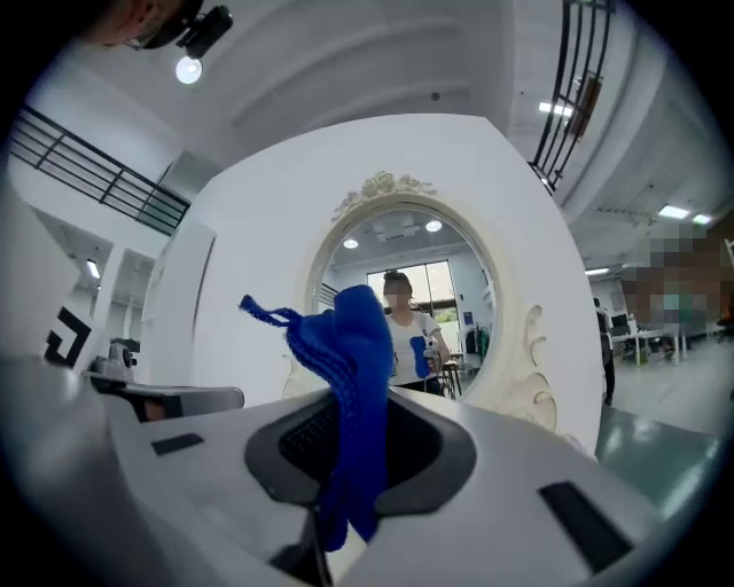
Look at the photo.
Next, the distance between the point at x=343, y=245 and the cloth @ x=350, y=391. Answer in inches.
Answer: Approximately 18.8 inches.
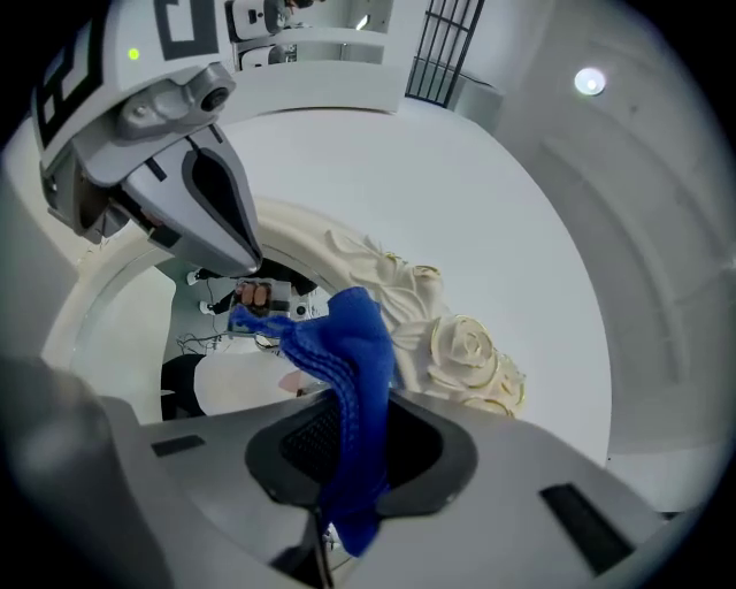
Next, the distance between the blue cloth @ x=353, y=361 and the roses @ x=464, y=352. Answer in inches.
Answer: Approximately 2.7 inches.
